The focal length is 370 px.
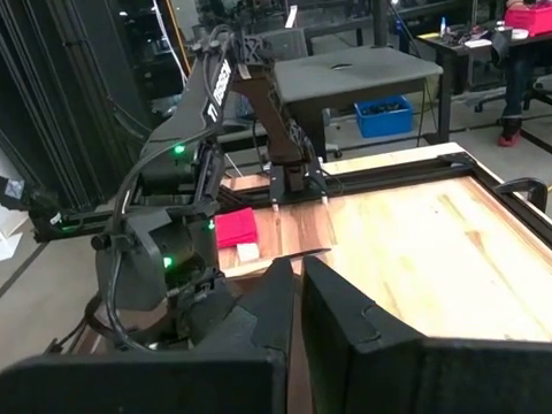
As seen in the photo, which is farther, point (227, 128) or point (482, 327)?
point (227, 128)

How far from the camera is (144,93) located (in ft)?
11.370

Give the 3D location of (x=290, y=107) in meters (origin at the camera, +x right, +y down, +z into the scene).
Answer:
(0.041, -0.288, 1.083)

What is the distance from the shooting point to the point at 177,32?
11.077 feet

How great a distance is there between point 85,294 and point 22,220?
52.91 inches

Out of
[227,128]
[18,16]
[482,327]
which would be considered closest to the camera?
[482,327]

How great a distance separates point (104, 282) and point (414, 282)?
0.439 meters

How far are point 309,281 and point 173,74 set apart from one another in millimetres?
3856

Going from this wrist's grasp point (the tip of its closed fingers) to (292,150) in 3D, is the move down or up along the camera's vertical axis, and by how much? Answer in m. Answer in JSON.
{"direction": "up", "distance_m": 0.131}

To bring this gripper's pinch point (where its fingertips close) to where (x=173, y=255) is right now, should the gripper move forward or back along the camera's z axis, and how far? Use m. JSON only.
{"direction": "forward", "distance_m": 0.203}

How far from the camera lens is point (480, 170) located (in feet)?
2.571

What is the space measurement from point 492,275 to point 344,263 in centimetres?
21.3

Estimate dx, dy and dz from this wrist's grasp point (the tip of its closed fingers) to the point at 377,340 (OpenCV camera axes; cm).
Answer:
(1.1, 0.3, -5.0)

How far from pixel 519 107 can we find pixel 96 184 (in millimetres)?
3096

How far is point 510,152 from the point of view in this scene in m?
2.556

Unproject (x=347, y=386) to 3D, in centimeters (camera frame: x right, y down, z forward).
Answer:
(1.2, 2.9, 6.1)

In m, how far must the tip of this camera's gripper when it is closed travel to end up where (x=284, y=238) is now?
0.609

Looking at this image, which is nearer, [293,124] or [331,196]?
[293,124]

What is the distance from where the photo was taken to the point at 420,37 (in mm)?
2497

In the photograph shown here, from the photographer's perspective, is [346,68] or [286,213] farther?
[346,68]

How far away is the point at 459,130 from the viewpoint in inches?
118.55

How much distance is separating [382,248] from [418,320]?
0.527 feet

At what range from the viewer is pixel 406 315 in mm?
512

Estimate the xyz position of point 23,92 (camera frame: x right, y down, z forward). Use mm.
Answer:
(-1686, -765, 2389)

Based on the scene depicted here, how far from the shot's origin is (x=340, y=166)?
938mm

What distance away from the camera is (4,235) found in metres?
2.659

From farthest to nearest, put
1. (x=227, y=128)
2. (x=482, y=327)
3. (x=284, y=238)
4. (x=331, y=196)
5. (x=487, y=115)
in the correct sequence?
(x=487, y=115), (x=227, y=128), (x=331, y=196), (x=284, y=238), (x=482, y=327)
